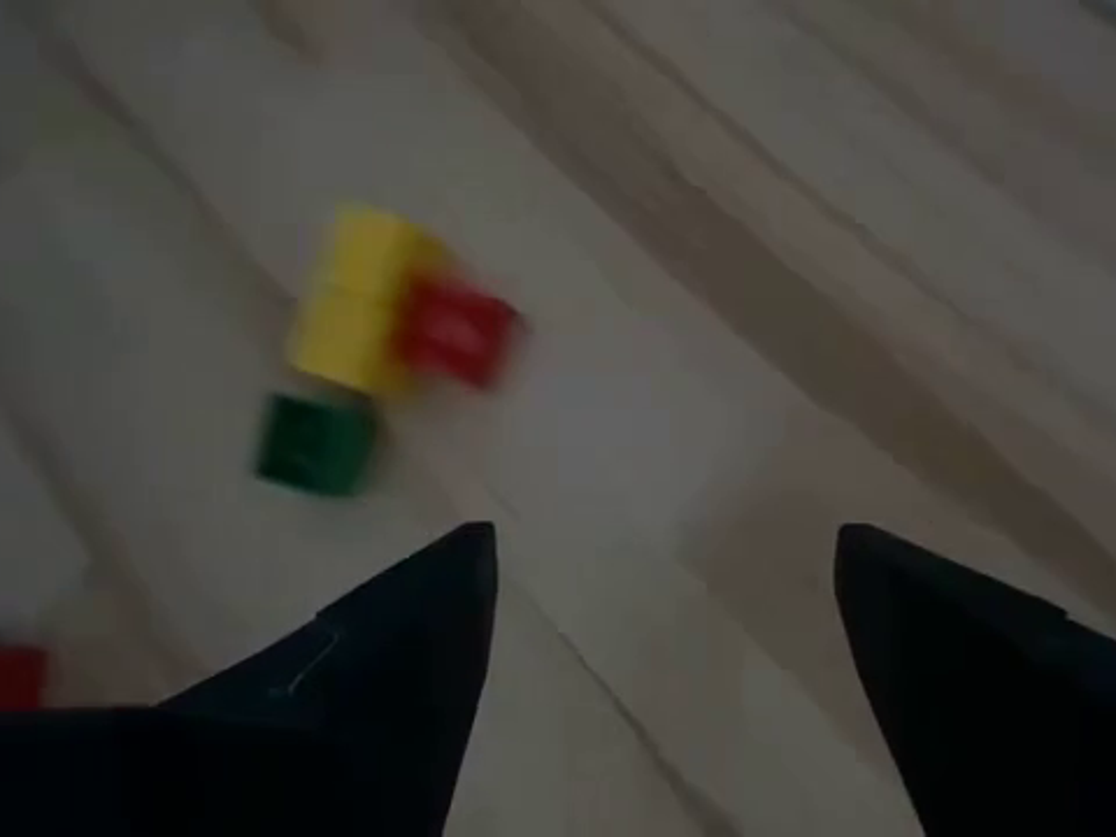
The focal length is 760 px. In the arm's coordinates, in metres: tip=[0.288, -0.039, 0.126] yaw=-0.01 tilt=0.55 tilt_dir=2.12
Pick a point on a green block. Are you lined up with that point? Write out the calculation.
Green block: at (319, 433)
Going straight down, the gripper lands at: (772, 523)
Offset right in the image: about -0.152 m
Offset up in the image: about 0.029 m
Image right, in the arm's axes = (cos(yaw), sin(yaw)) = (cos(-0.01), sin(-0.01)) = (1.000, -0.010)
Image up, in the arm's axes = (-sin(yaw), cos(yaw)) = (0.010, 1.000)
Move = offset right * image right + offset up * image up = -0.152 * (1.000, -0.010) + 0.029 * (0.010, 1.000) = (-0.152, 0.031) m
New position = tip + move = (0.288, -0.039) + (-0.152, 0.031) = (0.136, -0.008) m
Length of the move = sqrt((-0.152)^2 + 0.031^2) = 0.155 m
Lined up (within 0.02 m)? 0.155 >= 0.02, so no
